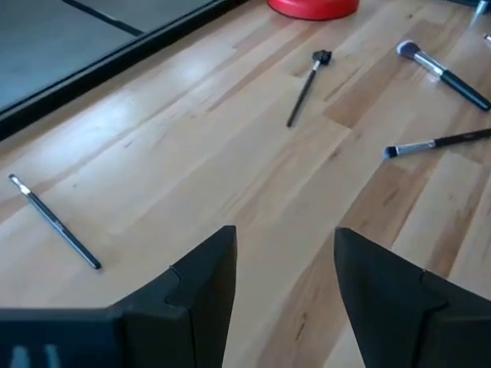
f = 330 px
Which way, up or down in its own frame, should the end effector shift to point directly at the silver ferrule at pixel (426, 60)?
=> up
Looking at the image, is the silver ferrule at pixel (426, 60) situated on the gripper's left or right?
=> right
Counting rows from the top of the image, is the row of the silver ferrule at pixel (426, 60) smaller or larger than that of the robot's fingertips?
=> smaller
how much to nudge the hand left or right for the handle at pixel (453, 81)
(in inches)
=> right 8.4 in
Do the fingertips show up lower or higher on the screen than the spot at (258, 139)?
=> lower
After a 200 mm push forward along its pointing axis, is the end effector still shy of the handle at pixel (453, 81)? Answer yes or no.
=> yes
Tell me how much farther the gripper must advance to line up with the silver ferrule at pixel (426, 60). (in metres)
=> approx. 0.344 m
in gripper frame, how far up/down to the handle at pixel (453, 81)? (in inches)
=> up 1.6 in
